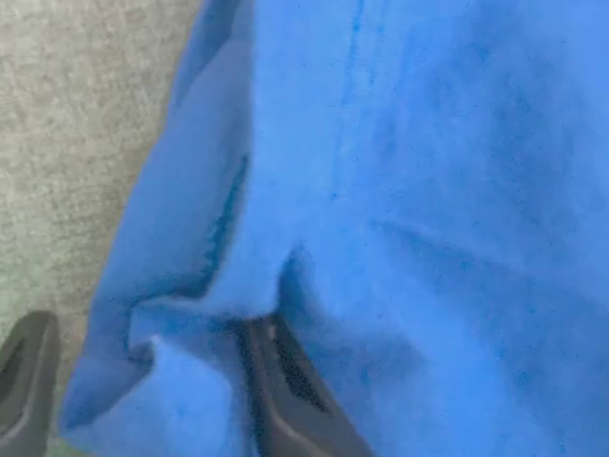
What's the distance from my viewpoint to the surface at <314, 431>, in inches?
It's 3.1 in away.
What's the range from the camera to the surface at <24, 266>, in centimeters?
8.6 cm from the camera.
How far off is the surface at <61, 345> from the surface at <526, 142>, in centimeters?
Roughly 8.0 cm in a straight line.
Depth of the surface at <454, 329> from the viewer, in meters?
I'd say 0.107 m.
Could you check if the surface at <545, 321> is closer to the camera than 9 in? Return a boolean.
true
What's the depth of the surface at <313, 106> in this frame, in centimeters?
Depth: 9.6 cm.
